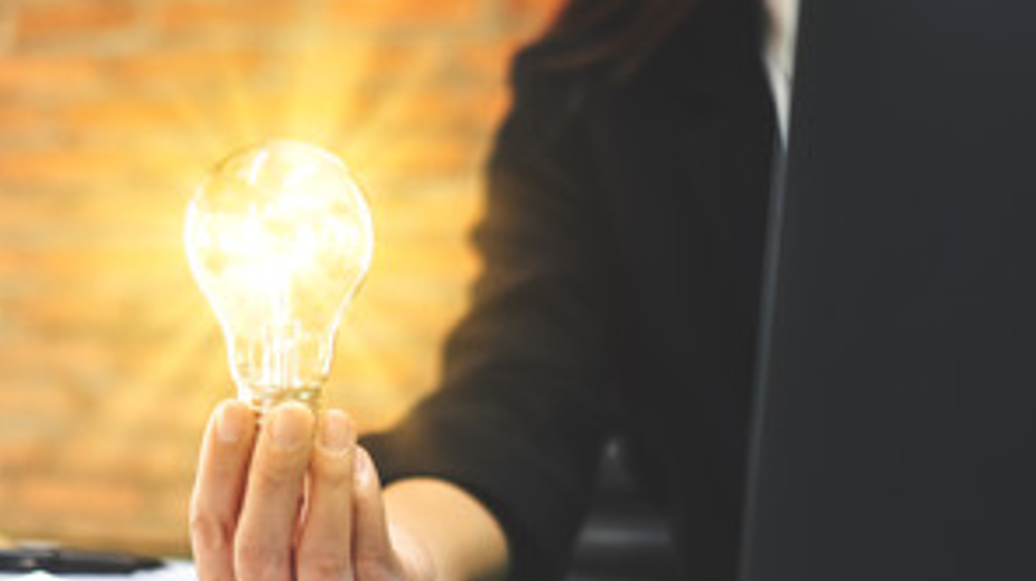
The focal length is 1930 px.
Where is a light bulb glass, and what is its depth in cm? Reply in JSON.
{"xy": [278, 264], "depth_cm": 66.5}
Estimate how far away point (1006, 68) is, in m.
0.446
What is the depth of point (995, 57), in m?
0.447
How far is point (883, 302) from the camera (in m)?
0.454
